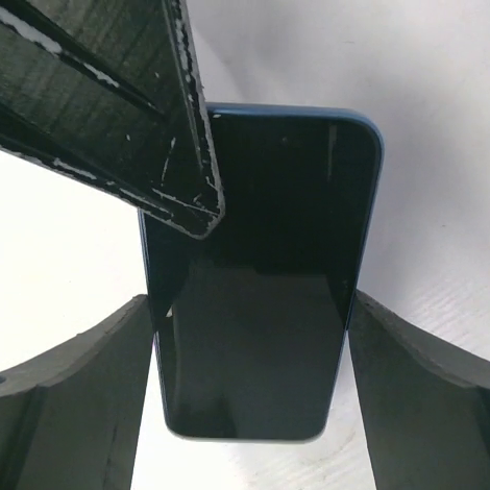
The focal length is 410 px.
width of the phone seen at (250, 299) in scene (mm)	71
